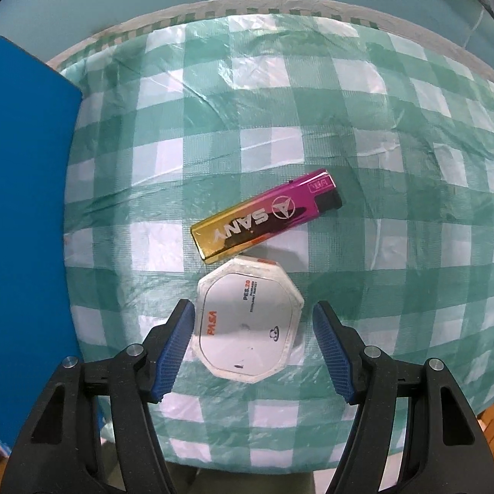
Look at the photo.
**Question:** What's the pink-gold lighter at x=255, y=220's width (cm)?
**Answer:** 2.2 centimeters

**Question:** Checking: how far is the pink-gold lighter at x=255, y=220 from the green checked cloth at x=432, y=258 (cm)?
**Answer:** 12.0 centimeters

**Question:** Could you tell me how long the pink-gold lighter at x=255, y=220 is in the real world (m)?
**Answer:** 0.078 meters

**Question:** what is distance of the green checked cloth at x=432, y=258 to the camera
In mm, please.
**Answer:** 122 millimeters

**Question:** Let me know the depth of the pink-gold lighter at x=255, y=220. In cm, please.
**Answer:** 11.6 centimeters

